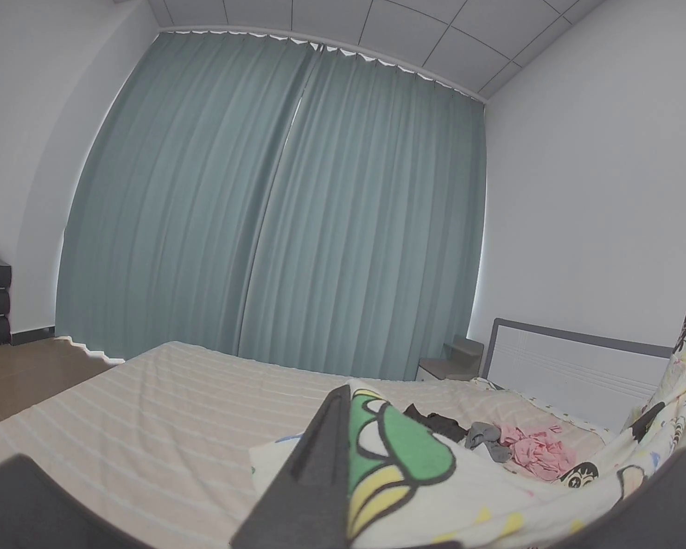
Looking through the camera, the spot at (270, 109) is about 151 centimeters away.
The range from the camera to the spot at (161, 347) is 101 centimeters.
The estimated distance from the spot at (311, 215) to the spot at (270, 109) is 88 centimeters.
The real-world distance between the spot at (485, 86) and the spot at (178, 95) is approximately 270 centimeters.
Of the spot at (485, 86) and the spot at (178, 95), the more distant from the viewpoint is the spot at (485, 86).
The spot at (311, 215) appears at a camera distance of 156 centimeters.
